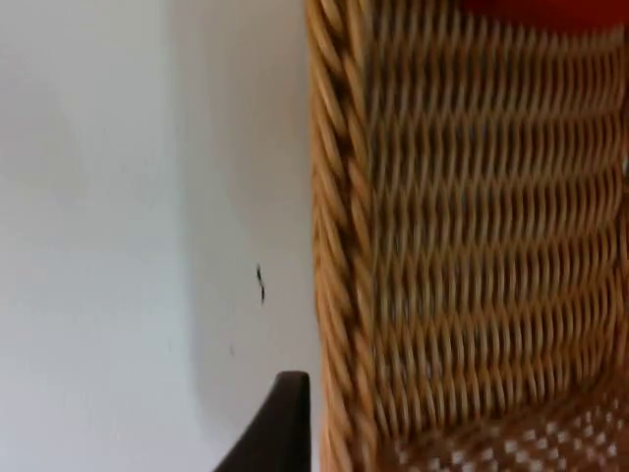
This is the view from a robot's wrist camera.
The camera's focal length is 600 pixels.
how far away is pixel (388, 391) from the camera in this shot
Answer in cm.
Estimated at 23.2 cm.
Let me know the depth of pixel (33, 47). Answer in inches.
It's about 7.4 in away.
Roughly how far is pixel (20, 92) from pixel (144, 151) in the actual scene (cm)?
I get 4.0 cm.
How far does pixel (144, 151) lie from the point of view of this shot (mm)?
I'd say 203 mm.
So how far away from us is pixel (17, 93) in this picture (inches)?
Somewhere near 7.4 in.
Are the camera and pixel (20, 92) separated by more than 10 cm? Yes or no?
Yes
